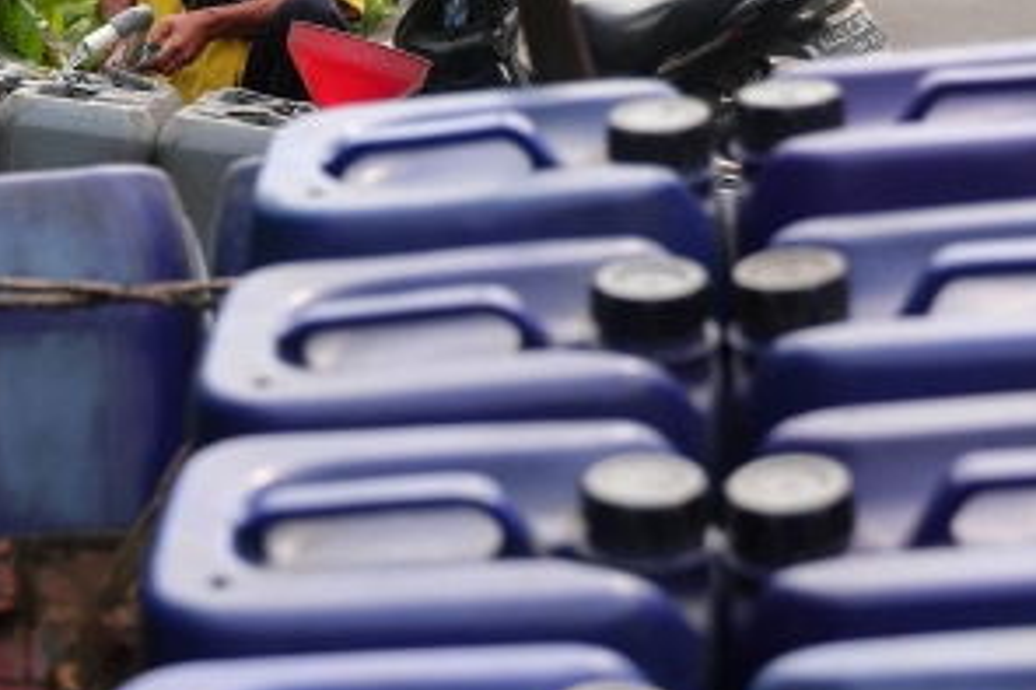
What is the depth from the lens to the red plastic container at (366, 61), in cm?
545.7
